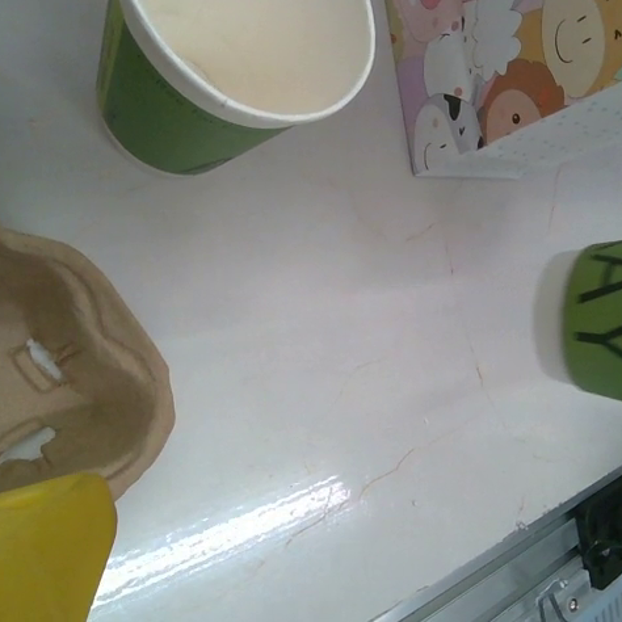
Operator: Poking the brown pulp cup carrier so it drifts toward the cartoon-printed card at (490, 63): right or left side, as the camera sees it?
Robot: Left
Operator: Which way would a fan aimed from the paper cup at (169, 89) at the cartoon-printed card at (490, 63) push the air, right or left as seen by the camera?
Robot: Right
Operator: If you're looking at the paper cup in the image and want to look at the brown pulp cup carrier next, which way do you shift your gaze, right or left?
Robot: Left
